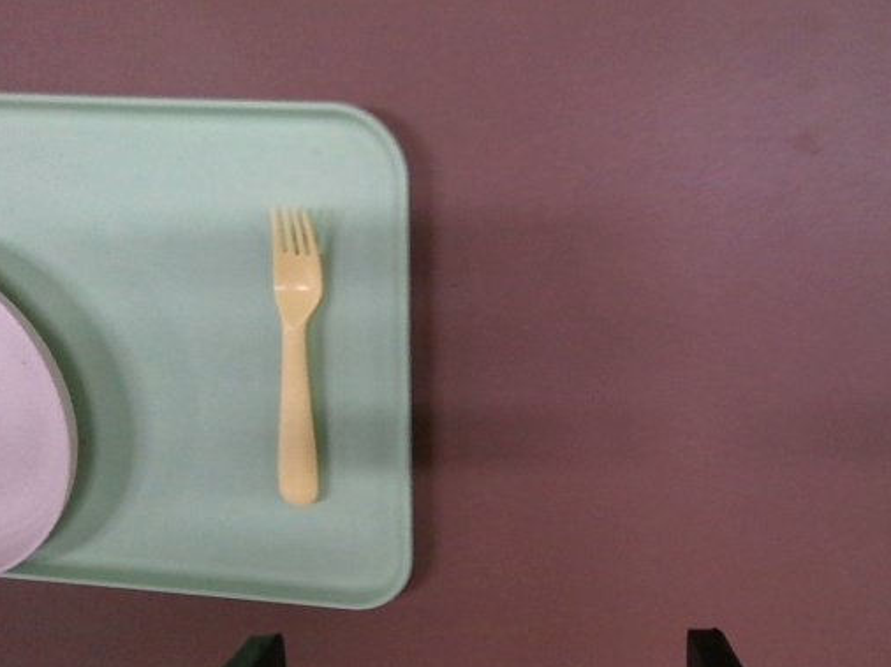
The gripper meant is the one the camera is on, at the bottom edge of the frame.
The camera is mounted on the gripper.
What lateral offset do the fingertips have to make up to be aligned with the fork near (300, 285) in mm? -> left: 103 mm
Distance of the fork near (300, 285) from the lens in mm? -> approx. 339 mm
To center the gripper's aim on the pale green tray near (115, 213), which vertical direction in the camera picture? -> up
In which lateral direction, left or right, does the plate near (22, 444) sit relative to the gripper? -> left
Check: the pale green tray near (115, 213) lies to the left of the end effector? -> yes
